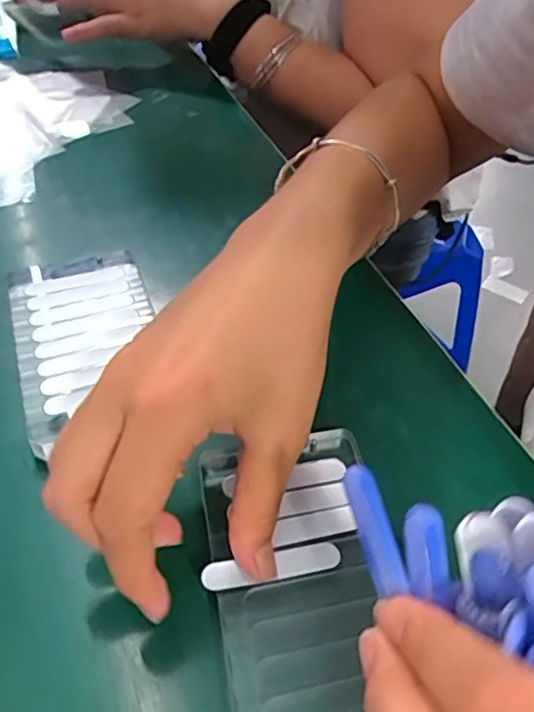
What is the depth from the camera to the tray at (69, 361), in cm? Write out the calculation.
Edge pixels: (48, 267), (48, 460)
Real span across the line of sight ≈ 9.9 cm
Span in pixels = 460 - 267 = 193 px
Focal length ≈ 620 px
Distance = focal length * real span / span in pixels = 620 * 9.9 / 193 = 31.8 cm
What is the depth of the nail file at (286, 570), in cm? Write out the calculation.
Edge pixels: (200, 580), (340, 554)
Real span across the line of sight ≈ 5.3 cm
Span in pixels = sqrt((340 - 200)^2 + (580 - 554)^2) = 142 px
Distance = focal length * real span / span in pixels = 620 * 5.3 / 142 = 23.1 cm
